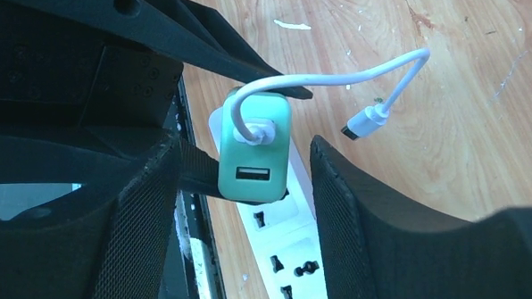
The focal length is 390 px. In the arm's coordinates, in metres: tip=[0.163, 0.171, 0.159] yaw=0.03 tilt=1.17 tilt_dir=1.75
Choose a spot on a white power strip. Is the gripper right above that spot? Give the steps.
White power strip: pixel (278, 222)
Spot straight below the gripper: (245, 143)
Offset right in the image: about -0.025 m, ignoring height (the point only appears right of the landing spot because of the viewpoint)
Offset up in the image: about -0.035 m
Image right, in the arm's axes = (cos(yaw), sin(yaw)) = (cos(0.03), sin(0.03)) = (1.000, 0.030)
Image up, in the arm's axes = (-sin(yaw), cos(yaw)) = (-0.030, 1.000)
Move = offset right * image right + offset up * image up = -0.025 * (1.000, 0.030) + (-0.035) * (-0.030, 1.000) = (-0.024, -0.036) m
Target = tip + move = (0.163, 0.171) + (-0.024, -0.036) = (0.139, 0.135) m
Distance to move = sqrt((-0.024)^2 + (-0.036)^2) = 0.043 m
Lined up (within 0.02 m)? 0.043 >= 0.02, so no
